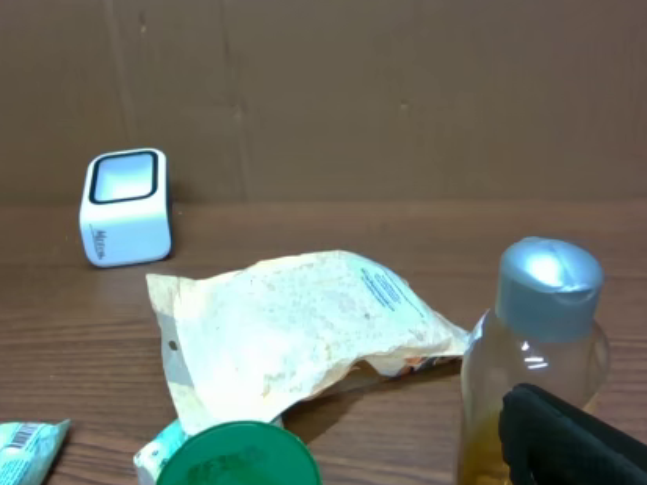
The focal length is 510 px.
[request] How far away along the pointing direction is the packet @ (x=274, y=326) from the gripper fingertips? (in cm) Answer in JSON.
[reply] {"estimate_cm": 20.8}
